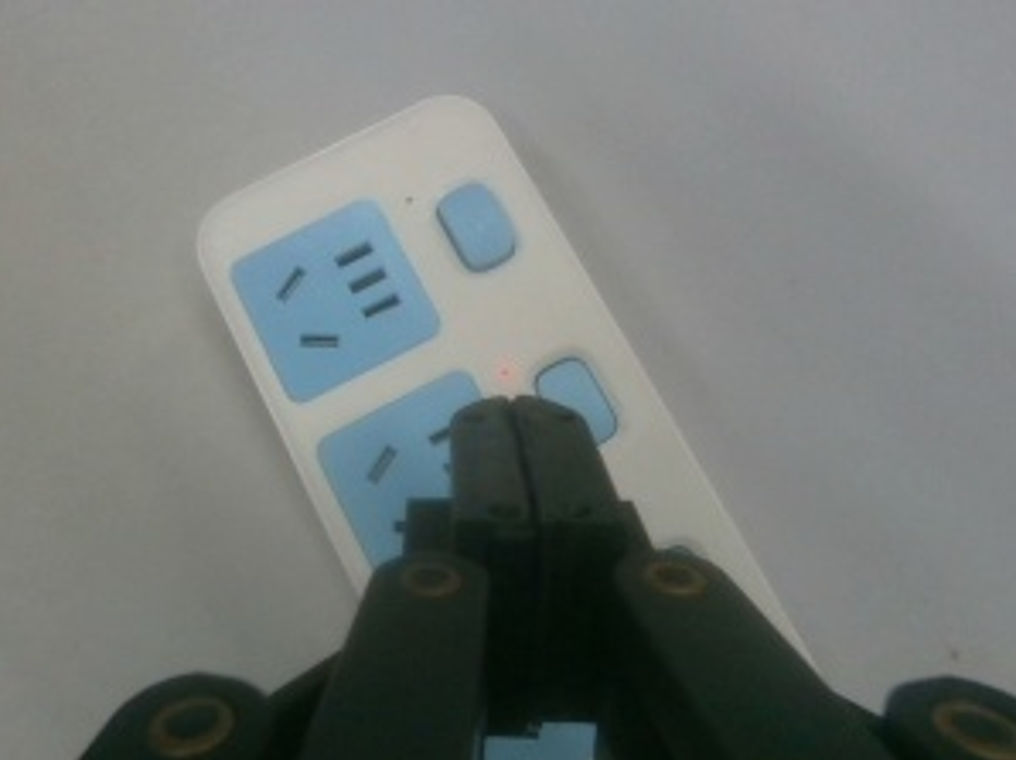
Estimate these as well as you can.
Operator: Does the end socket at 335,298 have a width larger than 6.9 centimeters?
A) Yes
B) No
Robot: B
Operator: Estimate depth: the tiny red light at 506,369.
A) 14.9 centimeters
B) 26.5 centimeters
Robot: A
